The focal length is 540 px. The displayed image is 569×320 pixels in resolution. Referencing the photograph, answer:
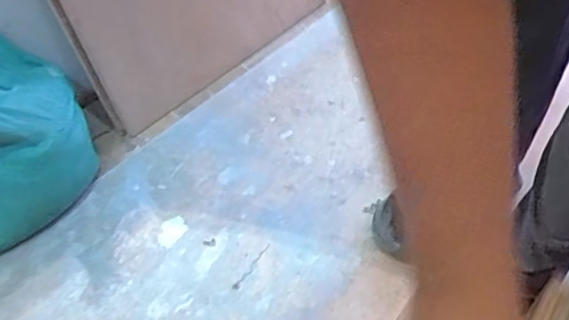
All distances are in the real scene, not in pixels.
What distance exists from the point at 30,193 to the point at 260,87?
507 mm

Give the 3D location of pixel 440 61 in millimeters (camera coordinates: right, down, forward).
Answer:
(77, -49, 262)

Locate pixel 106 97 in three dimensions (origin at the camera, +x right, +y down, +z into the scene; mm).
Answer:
(-337, -119, 1011)

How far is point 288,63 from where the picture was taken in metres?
1.20

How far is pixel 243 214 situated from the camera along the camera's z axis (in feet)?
3.20

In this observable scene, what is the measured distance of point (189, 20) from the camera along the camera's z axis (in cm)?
107.8

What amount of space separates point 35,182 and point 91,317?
0.784 ft

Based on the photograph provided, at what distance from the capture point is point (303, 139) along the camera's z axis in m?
1.07

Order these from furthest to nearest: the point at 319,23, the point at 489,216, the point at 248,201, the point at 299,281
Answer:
1. the point at 319,23
2. the point at 248,201
3. the point at 299,281
4. the point at 489,216

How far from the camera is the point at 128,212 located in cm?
99.0

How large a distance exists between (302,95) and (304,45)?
6.05 inches

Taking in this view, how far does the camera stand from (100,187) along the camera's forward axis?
100.6 cm

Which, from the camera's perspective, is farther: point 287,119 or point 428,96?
point 287,119

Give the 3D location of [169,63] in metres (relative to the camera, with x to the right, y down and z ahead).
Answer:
(-0.235, -0.199, 1.083)

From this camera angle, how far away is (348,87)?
1.10 m

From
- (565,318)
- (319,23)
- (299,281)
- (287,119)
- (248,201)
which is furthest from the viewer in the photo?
(319,23)

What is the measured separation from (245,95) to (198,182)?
0.24m

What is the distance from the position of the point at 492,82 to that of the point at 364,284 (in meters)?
0.66

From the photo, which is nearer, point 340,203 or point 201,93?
point 340,203

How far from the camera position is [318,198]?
99.1cm

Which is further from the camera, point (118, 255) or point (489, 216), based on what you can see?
point (118, 255)

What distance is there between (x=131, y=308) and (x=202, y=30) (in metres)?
0.56

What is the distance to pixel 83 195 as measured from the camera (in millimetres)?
994
